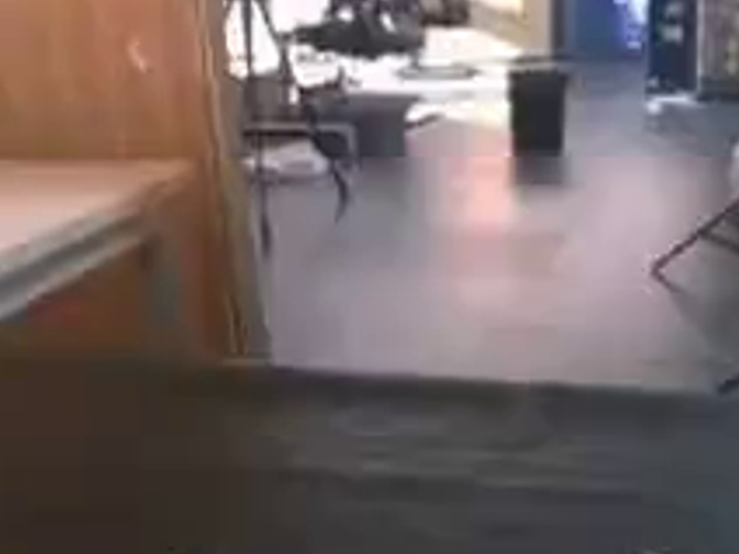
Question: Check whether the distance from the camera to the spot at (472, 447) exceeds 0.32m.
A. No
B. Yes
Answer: B

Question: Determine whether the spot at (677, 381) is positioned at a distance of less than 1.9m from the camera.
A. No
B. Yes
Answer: A

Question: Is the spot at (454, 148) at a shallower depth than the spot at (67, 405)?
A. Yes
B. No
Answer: B

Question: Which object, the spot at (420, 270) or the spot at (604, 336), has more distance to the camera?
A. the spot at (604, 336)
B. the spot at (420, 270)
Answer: B

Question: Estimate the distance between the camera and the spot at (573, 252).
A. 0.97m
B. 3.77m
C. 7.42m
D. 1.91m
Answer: B

